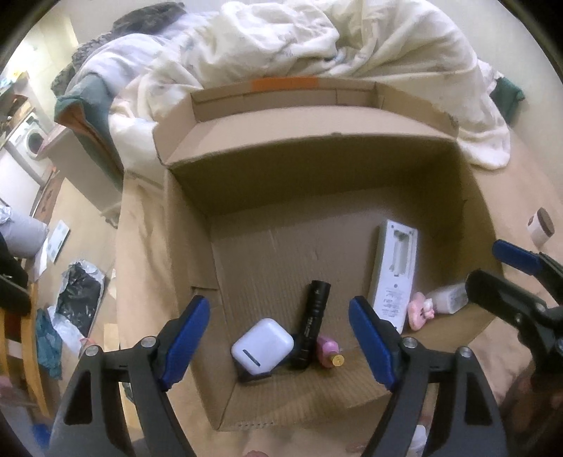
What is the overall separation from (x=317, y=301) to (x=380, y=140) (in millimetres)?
157

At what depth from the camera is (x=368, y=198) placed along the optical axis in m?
0.248

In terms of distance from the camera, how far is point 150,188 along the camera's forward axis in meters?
0.236

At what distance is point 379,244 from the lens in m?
0.223

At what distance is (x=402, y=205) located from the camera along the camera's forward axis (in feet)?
0.813

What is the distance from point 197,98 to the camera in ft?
0.790

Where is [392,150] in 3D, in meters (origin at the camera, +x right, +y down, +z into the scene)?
(0.107, -0.083, 0.171)

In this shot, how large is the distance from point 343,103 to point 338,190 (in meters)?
0.166

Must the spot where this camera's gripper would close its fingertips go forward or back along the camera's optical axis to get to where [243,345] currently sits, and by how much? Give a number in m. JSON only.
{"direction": "forward", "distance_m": 0.054}

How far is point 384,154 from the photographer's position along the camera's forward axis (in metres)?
0.176

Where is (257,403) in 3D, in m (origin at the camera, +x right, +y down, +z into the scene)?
(-0.017, 0.123, 0.128)

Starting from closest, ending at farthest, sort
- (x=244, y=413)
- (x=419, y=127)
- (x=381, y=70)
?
(x=244, y=413) → (x=419, y=127) → (x=381, y=70)

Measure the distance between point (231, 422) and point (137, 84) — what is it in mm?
474

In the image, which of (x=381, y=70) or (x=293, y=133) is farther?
(x=381, y=70)

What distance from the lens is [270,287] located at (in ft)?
0.712

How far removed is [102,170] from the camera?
34.6 centimetres

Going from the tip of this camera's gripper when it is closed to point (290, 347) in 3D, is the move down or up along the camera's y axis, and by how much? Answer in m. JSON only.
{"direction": "down", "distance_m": 0.067}

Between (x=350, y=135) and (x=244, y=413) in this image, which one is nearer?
(x=244, y=413)

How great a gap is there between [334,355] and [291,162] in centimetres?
15.8

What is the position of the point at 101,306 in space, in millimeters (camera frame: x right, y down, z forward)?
(-782, 297, 680)

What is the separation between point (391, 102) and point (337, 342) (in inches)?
13.31

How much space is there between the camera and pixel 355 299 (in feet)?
0.354

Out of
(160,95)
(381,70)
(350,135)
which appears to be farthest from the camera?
(381,70)

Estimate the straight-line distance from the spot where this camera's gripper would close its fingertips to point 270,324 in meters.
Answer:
0.078

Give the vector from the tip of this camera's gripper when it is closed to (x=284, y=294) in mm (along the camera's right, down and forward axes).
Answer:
(5, 21, 85)

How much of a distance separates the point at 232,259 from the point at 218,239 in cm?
2.7
